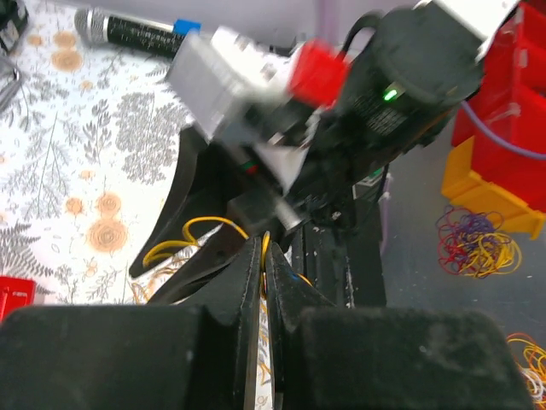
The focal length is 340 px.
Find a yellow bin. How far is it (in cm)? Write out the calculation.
Location: (465, 188)
Edge pixels: (449, 156), (519, 231)
Span in pixels = sqrt((519 - 449)**2 + (231 - 156)**2) = 103 px
True span ~ 17.0 cm
Depth = focal length * true span / span in pixels = 340 * 17.0 / 103 = 56.1 cm
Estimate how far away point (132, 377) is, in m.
0.029
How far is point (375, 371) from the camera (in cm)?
3.0
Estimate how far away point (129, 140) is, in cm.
46.1
